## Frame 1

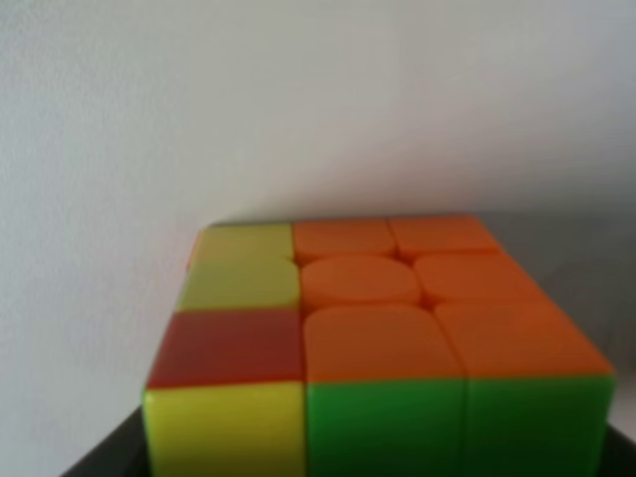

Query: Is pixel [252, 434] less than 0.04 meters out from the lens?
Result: no
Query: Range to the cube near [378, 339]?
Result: 0.079 meters
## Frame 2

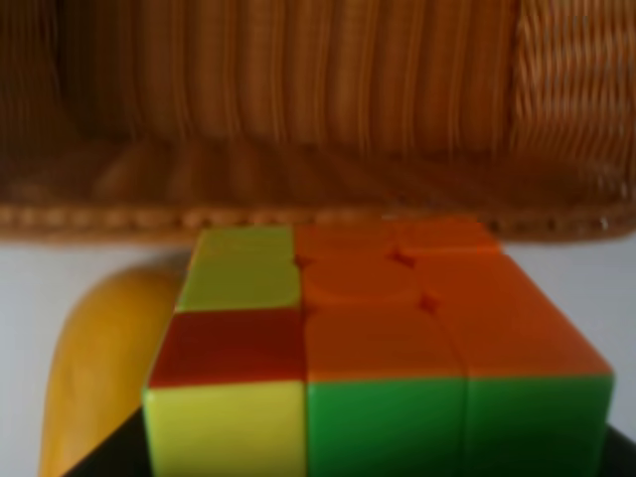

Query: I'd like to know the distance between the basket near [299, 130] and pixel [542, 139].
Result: 0.120 meters
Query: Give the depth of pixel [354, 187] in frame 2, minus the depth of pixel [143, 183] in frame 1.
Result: 0.141 meters
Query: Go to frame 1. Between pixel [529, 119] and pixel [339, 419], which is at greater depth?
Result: pixel [529, 119]
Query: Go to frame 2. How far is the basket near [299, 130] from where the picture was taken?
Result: 0.301 meters
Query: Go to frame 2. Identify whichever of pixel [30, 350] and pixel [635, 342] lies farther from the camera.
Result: pixel [635, 342]
